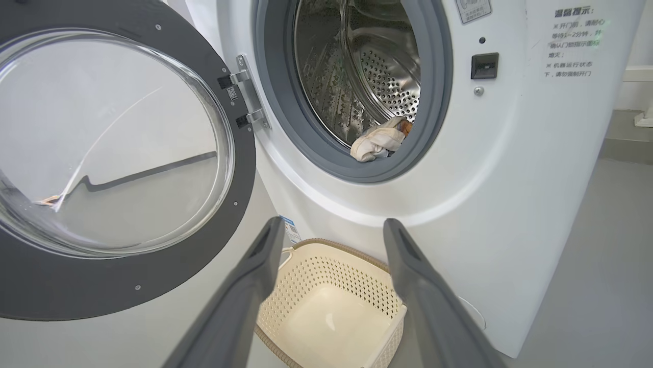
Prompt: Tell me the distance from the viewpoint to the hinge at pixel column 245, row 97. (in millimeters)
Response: about 472mm

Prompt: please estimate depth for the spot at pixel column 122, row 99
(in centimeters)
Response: about 36.0cm

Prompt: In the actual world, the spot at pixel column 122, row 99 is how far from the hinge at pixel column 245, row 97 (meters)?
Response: about 0.191m

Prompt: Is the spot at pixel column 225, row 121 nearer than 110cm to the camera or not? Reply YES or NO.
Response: YES

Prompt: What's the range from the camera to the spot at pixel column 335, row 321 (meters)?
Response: about 0.534m

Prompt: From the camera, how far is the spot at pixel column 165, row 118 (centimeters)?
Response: about 40.5cm

